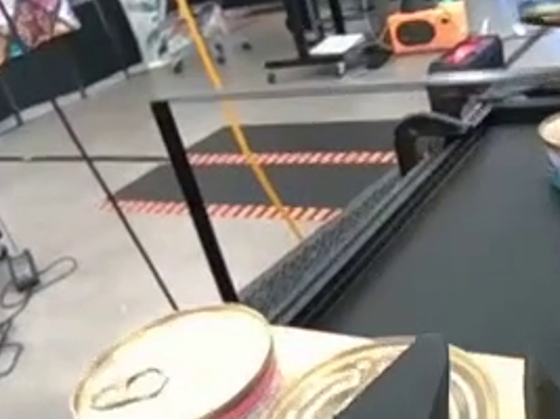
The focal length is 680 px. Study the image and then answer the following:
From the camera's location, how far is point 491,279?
444mm

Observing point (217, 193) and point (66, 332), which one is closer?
point (66, 332)

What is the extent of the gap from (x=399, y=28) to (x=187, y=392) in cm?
411.2

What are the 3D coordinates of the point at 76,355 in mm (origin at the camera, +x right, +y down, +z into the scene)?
(-615, 458, 2253)

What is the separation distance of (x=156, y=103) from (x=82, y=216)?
316.2 centimetres

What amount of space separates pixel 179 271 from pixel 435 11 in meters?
2.34

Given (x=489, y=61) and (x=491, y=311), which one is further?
(x=489, y=61)

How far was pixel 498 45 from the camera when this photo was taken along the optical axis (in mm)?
2818

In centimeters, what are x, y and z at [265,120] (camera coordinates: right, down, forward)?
(-6.0, -49.9, 398.7)

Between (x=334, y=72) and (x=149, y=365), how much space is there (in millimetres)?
4110

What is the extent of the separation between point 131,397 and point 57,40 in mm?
5511

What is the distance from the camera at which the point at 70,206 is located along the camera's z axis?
3578 millimetres

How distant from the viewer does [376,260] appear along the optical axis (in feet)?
1.67

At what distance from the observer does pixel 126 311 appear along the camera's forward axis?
2.43m

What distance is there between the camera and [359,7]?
4795 mm

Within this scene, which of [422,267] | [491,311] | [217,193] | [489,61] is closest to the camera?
[491,311]

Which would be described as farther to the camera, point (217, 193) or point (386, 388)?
point (217, 193)

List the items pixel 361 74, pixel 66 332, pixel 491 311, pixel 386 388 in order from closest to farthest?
pixel 386 388, pixel 491 311, pixel 66 332, pixel 361 74

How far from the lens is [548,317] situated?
389 mm

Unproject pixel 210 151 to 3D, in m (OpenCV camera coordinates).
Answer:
(-0.333, -0.293, 3.703)

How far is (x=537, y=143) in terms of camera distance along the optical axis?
62.6 cm

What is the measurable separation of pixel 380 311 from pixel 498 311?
3.15 inches

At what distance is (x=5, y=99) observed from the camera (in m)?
5.13
